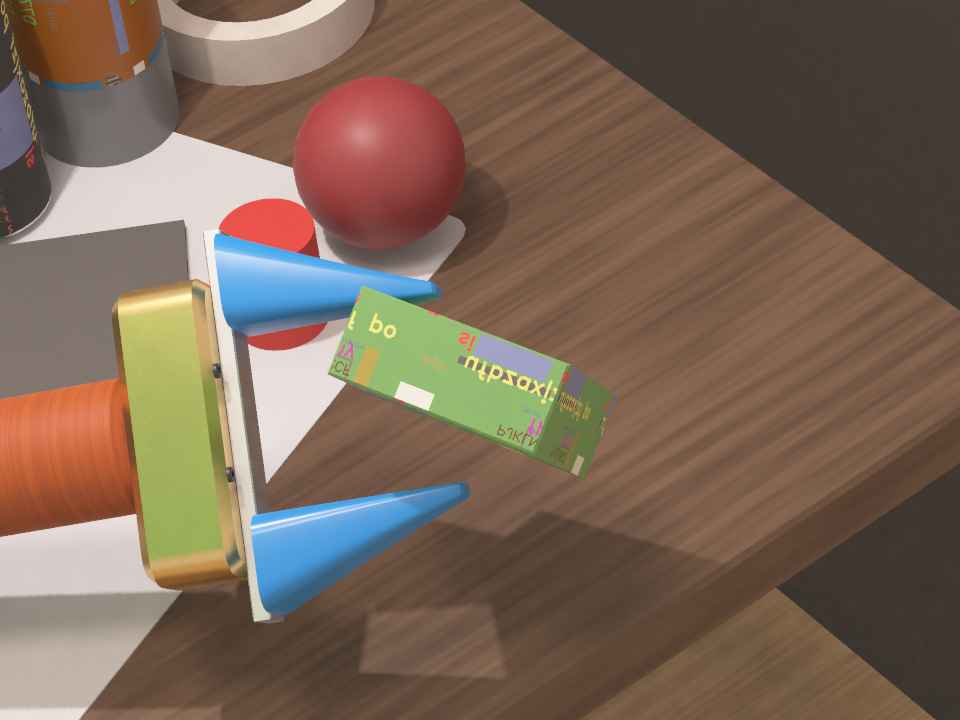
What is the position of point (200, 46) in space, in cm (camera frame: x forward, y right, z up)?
(125.3, -11.6, 13.0)

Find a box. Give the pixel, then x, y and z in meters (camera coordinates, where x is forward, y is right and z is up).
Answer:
(473, 381), at (0.924, -0.002, -0.007)

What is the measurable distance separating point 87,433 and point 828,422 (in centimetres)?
27.9

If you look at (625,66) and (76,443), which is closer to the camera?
(76,443)

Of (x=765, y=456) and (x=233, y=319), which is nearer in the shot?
(x=233, y=319)

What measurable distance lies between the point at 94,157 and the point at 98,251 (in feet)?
0.187

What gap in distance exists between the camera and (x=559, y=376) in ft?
3.015

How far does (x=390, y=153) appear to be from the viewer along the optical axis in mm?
1132

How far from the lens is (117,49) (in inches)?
47.03

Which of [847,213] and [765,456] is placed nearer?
[765,456]

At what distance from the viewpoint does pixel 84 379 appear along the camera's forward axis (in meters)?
1.135

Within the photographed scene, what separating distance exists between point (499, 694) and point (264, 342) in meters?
0.196

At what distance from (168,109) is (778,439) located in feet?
1.009

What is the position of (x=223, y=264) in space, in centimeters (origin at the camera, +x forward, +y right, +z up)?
(97.3, -8.3, 3.1)

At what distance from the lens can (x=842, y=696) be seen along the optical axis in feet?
5.823

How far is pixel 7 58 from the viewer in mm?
1155

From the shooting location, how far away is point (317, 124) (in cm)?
114.5

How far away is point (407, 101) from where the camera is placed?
1.143 m
